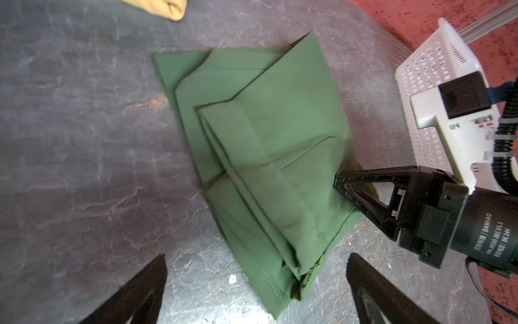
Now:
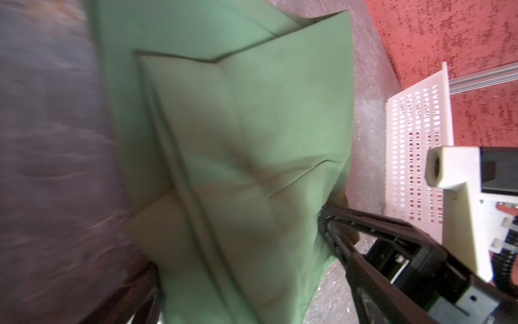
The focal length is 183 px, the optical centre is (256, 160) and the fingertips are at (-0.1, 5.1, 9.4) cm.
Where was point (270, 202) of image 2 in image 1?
[282, 171]
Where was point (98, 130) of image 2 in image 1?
[183, 151]
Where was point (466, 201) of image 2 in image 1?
[440, 130]
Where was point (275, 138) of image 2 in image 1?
[279, 133]
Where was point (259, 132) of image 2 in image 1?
[267, 132]
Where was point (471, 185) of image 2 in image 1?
[439, 116]
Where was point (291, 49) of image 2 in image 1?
[278, 71]
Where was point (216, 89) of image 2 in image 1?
[236, 113]
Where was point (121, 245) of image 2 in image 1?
[204, 207]
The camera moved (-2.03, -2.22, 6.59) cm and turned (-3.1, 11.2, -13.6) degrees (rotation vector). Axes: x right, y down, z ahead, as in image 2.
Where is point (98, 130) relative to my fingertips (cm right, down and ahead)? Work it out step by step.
In image 1: (183, 151)
Lens distortion: small
Corrected for the turn = (183, 151) rotated by (3.1, -11.2, 13.6) degrees = (143, 116)
Disparity in x = 143 - 98 = 45 px
Pixels from centre = 143 - 256 = -113 px
Depth = (focal length · move right - pixels from centre · move ahead) / disparity = (183 · (-2.03) - (-113) · 6.59) / 45 = (-371.49 - (-744.67)) / 45 = 373.18 / 45 = 8.3 cm
Right of the camera = (x - centre x) · depth / focal length = (98 - 256) · 8.3 / 183 = -7.2 cm
Down from the camera = (y - centre y) · depth / focal length = (130 - 160) · 8.3 / 183 = -1.4 cm
From the fingertips = (right, down, depth) - fingertips = (-7.2, -1.4, 8.3) - (-0.1, 5.1, 9.4) = (-7.1, -6.5, -1.1) cm
Between the fingers? no
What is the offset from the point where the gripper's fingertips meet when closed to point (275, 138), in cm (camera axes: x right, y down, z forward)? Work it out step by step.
In image 1: (279, 133)
Lens distortion: small
Corrected for the turn = (279, 133) rotated by (3.1, -11.2, 13.6) degrees = (250, 125)
Disparity in x = 250 - 275 = -25 px
Pixels from centre = 250 - 256 = -6 px
Depth = (focal length · move right - pixels from centre · move ahead) / disparity = (183 · (-2.03) - (-6) · 6.59) / (-25) = (-371.49 - (-39.54)) / (-25) = -331.95 / (-25) = 13.3 cm
Right of the camera = (x - centre x) · depth / focal length = (275 - 256) · 13.3 / 183 = 1.4 cm
Down from the camera = (y - centre y) · depth / focal length = (138 - 160) · 13.3 / 183 = -1.6 cm
From the fingertips = (right, down, depth) - fingertips = (1.4, -1.6, 13.3) - (-0.1, 5.1, 9.4) = (1.5, -6.7, 3.9) cm
Between the fingers? no
